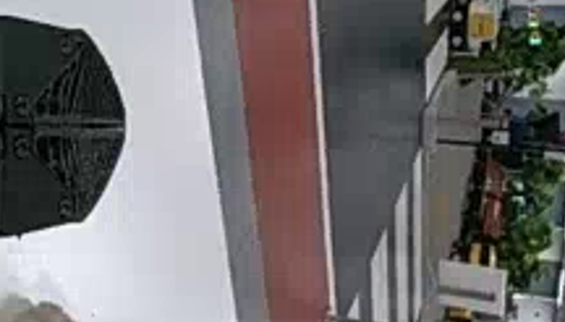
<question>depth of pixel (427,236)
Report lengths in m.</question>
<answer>Approximately 7.63 meters.</answer>
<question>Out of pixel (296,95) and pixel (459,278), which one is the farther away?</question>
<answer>Pixel (459,278).</answer>
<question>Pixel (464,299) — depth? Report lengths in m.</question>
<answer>Approximately 7.62 meters.</answer>
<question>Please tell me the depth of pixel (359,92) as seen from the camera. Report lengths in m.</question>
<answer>Approximately 4.07 meters.</answer>
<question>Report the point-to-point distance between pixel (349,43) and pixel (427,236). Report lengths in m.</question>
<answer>Approximately 4.59 meters.</answer>
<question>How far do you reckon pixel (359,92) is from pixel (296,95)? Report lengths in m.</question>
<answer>Approximately 1.27 meters.</answer>
